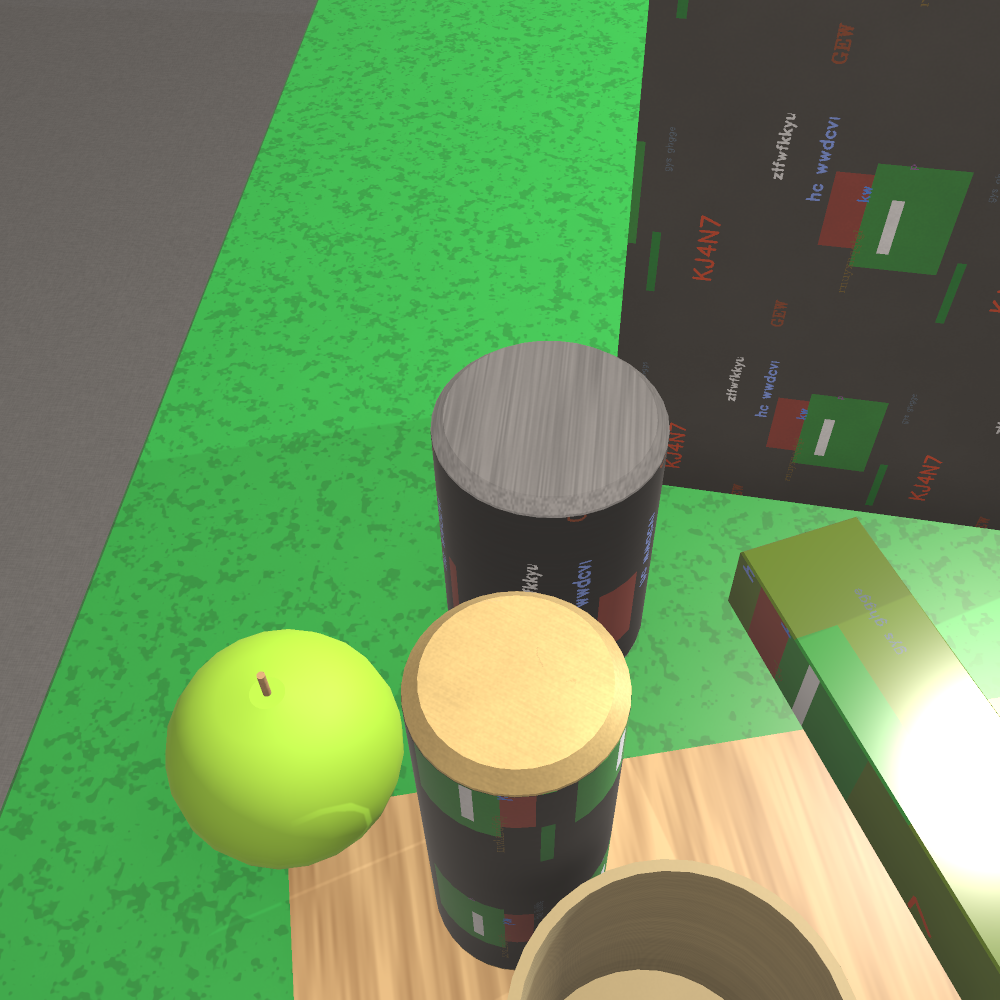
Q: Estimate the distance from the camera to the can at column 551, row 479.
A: That's 12.5 inches.
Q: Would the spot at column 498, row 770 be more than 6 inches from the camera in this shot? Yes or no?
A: Yes
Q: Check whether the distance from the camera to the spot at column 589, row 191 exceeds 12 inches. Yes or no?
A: Yes
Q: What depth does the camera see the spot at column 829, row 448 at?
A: Approximately 16.6 inches.
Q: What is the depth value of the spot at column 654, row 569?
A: About 17.0 inches.
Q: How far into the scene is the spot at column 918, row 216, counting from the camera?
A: It's roughly 13.3 inches from the lens.
